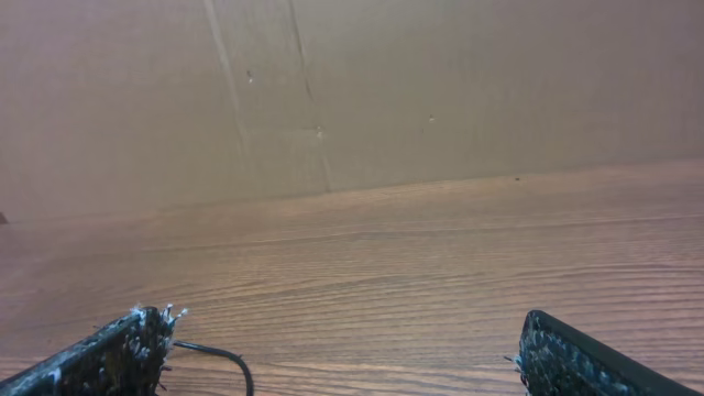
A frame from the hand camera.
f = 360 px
<question>Answer this for the image: the spot at column 24, row 105 closer to the camera than the spot at column 491, row 318?</question>
<answer>no</answer>
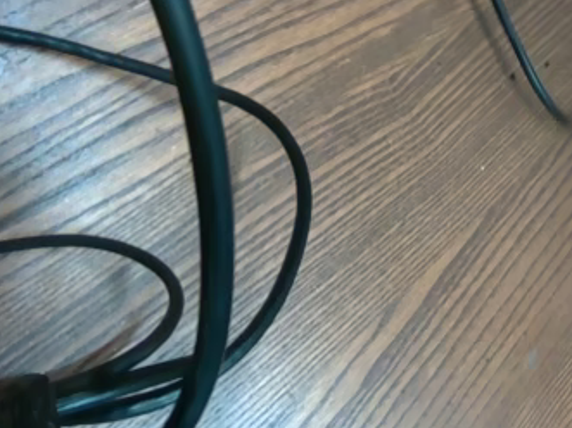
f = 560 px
<question>Answer this for the image: the spot at column 322, row 244 closer to the camera than the spot at column 486, row 145?</question>
<answer>yes</answer>
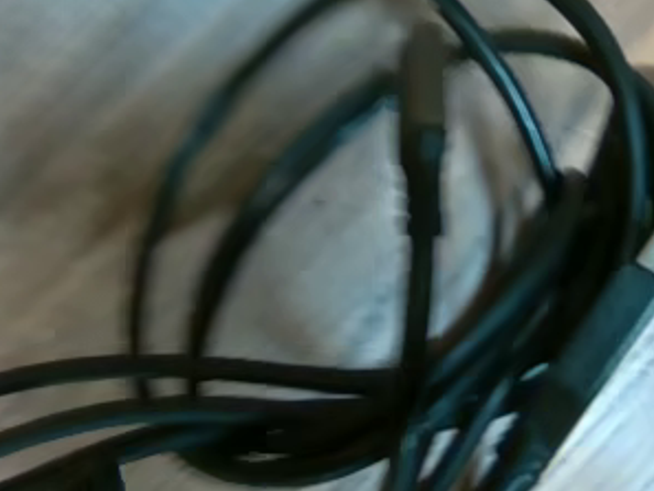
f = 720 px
<question>Answer this for the image: the spot at column 234, row 296 closer to the camera than the spot at column 432, row 401?</question>
<answer>no</answer>
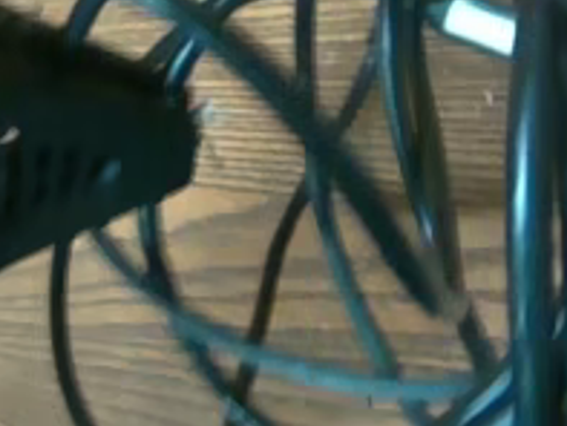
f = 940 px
<question>Answer this for the image: the spot at column 110, row 145 closer to the camera than the spot at column 473, row 148?</question>
<answer>yes</answer>
